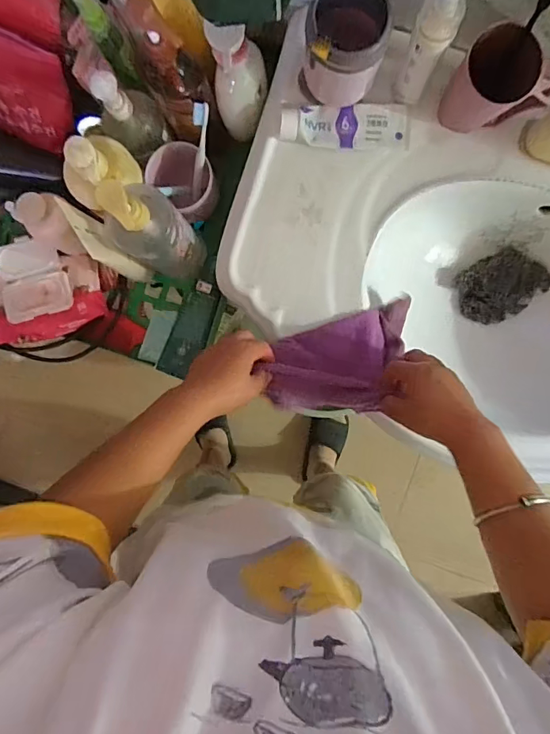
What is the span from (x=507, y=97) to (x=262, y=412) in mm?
1132

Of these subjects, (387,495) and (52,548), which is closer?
(52,548)

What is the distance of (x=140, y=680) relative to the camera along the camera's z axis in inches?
8.49

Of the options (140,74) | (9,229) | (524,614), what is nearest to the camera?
(524,614)

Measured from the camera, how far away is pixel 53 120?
613 mm

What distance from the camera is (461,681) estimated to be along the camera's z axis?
0.794 ft

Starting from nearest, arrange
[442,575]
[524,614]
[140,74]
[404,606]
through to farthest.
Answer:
[404,606] → [524,614] → [140,74] → [442,575]

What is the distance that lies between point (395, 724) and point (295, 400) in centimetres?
41.1

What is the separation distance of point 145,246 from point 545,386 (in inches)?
28.00

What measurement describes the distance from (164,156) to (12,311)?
0.313 meters

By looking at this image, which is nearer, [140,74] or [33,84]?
[140,74]

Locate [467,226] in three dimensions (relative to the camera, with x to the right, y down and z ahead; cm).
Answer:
(28.1, -20.6, 66.6)

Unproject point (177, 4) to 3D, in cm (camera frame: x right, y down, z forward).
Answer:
(-10.5, -38.8, 48.8)

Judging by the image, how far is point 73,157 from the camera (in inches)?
20.54

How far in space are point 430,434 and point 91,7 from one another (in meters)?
0.585

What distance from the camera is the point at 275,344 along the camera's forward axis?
58.9cm

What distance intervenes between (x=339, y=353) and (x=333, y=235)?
15.3 centimetres

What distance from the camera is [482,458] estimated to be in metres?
0.436

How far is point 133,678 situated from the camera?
216 mm

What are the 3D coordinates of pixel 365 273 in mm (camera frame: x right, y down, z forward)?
(119, -123, 601)

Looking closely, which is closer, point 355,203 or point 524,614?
point 524,614

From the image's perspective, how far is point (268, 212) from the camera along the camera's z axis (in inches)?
22.99

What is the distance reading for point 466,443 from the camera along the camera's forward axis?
45.0 centimetres
